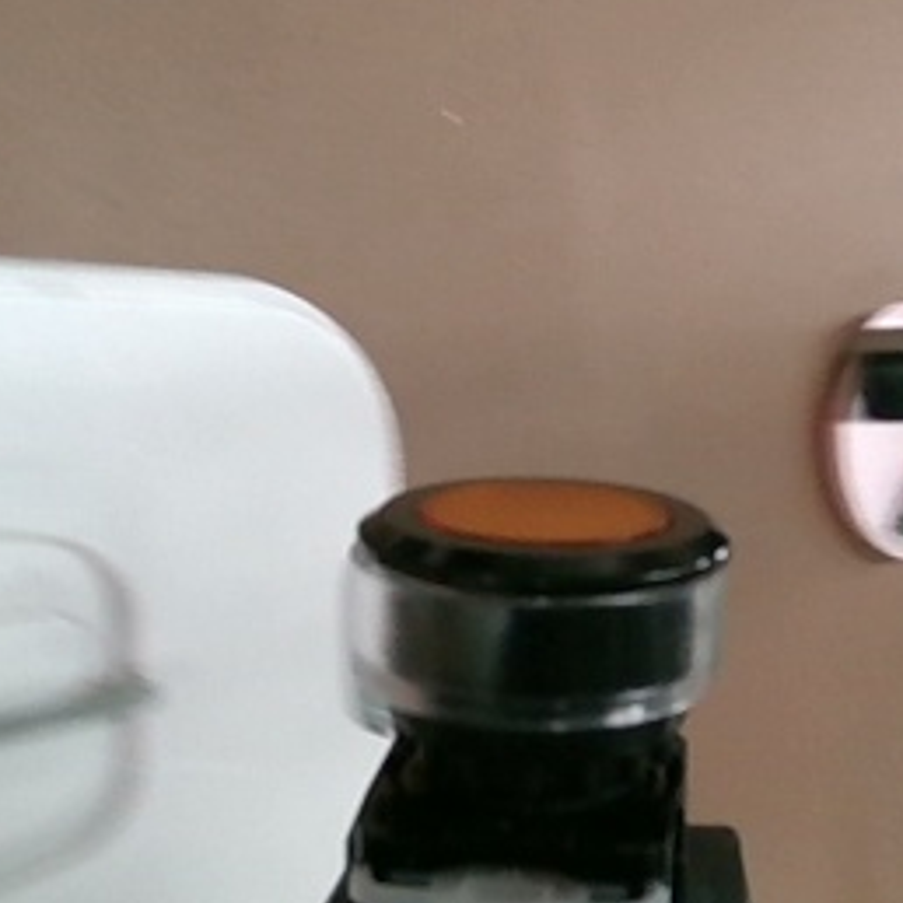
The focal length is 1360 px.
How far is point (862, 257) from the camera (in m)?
0.954
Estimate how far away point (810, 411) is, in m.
0.906
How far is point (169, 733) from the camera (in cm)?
39.4
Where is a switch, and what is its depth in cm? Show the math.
Position in the image: (540, 631)
Endpoints: (353, 851), (677, 872)
Span in pixels = √((677 − 353)² + (872 − 851)²) = 325 px
Physical span ≈ 2.8 cm
Depth = focal length × physical span / span in pixels = 1360 × 2.8 / 325 = 11.7 cm
